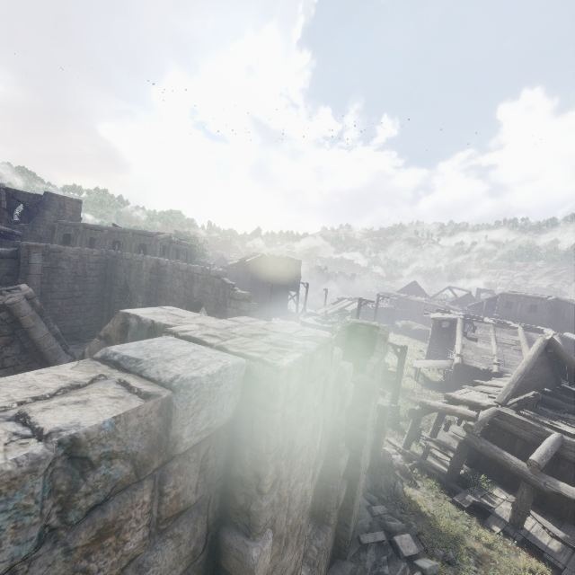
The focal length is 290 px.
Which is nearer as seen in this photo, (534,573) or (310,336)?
(310,336)

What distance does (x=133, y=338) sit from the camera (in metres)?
3.34

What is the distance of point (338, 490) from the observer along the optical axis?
6.61 m

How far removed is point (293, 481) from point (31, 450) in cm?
225

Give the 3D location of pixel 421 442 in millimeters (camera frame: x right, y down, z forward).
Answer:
(7201, 8309, 15414)

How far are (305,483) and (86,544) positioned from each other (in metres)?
2.23

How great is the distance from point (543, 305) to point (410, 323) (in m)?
16.2

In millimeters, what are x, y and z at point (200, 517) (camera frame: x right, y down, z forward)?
(-615, 1636, 2041)

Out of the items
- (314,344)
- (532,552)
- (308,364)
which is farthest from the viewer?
(532,552)

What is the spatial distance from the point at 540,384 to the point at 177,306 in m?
21.4

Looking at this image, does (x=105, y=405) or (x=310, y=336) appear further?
(x=310, y=336)

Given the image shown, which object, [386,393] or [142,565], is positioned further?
[386,393]

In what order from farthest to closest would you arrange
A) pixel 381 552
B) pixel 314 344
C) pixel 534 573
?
pixel 534 573, pixel 381 552, pixel 314 344

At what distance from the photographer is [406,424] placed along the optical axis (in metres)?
17.4

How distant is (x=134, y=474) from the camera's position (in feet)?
4.85

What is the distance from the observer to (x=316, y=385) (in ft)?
9.36

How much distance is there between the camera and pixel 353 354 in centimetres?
803

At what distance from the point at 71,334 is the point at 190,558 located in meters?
21.6

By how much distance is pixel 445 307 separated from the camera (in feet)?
160

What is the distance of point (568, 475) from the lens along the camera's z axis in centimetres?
1092

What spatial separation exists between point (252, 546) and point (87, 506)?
1.44 metres

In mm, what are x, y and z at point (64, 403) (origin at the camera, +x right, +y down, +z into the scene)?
(-1065, 555, 1371)

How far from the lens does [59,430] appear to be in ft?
3.88
